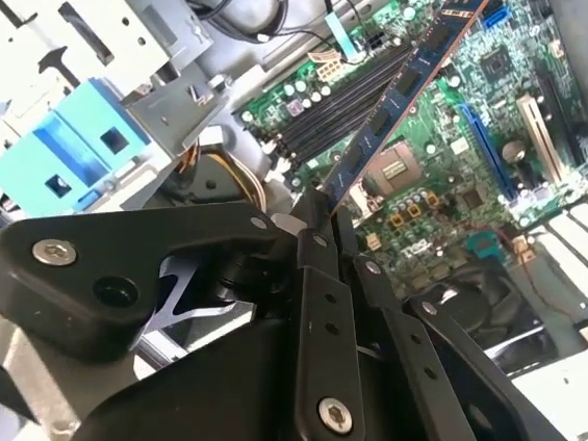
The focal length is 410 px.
Q: Point 35,79 is how far from point 101,5 (inches)? Format: JSON
A: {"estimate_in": 2.0}
Q: Point 98,238 is how far from point 74,175 (inches)? Format: JSON
A: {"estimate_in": 6.2}
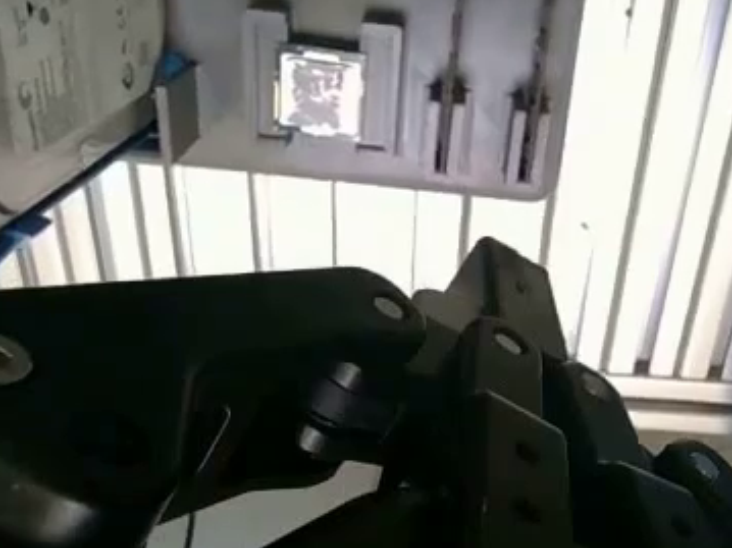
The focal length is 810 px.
Q: Point 298,477 is how far from point 178,345 (inches)? Format: JSON
A: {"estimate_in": 1.1}
Q: Point 31,324 is how far from point 237,424 (inches)? Format: JSON
A: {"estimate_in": 1.0}
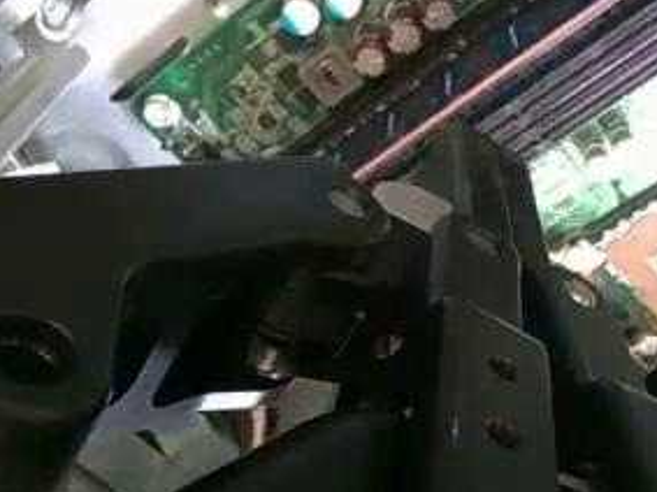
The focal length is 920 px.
Q: Point 56,288 is how far from point 502,214 (inches)? Format: JSON
A: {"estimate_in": 2.8}
Q: Point 504,453 is how far from point 458,275 (inches)? Format: JSON
A: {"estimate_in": 1.3}
